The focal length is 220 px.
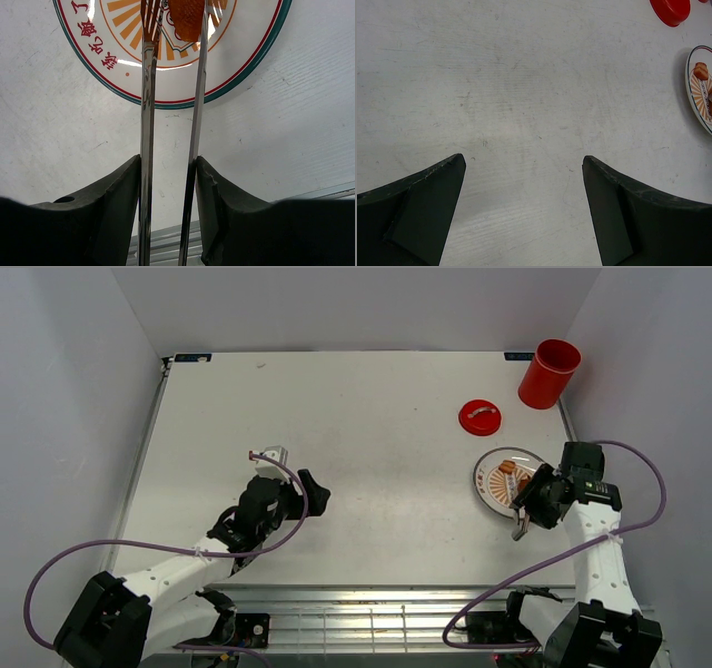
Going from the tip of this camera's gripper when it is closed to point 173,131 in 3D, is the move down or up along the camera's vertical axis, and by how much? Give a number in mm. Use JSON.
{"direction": "up", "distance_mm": 22}

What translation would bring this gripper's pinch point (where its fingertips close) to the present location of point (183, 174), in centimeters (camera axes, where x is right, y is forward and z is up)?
(1.4, 11.9, -3.1)

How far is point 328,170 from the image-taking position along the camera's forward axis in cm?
21.1

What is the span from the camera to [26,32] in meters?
0.247

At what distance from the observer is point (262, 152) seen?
22.4 centimetres

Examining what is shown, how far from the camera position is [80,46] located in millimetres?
210

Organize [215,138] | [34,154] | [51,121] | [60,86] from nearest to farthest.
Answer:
1. [215,138]
2. [60,86]
3. [51,121]
4. [34,154]

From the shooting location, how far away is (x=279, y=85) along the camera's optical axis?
0.628 ft

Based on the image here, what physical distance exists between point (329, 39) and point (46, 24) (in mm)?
273

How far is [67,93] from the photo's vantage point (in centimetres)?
26.8

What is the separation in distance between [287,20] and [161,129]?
0.157 m

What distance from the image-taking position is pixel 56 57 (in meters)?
0.250

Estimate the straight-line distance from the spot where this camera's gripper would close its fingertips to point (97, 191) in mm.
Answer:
70

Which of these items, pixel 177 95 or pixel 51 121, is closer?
pixel 177 95

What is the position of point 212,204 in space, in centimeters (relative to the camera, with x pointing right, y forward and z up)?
(1.2, 7.7, -2.4)

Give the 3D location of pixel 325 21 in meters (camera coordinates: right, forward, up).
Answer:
(0.111, 0.162, 0.087)

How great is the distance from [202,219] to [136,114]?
17.2 cm

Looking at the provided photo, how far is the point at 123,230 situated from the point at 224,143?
0.524 feet

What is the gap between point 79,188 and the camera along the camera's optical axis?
0.345 m

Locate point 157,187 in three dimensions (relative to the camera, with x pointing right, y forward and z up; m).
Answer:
(-0.027, 0.291, -0.069)

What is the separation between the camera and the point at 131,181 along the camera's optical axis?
0.367ft

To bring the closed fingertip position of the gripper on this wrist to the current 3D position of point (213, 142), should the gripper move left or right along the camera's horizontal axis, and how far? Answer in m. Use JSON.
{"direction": "right", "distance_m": 0.045}

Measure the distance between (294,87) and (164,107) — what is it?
4.64 inches

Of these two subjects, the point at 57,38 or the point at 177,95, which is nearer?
the point at 177,95

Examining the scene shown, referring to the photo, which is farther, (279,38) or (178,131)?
(178,131)

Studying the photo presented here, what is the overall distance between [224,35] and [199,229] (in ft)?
0.808

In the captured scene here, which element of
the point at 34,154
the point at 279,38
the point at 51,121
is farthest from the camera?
the point at 34,154
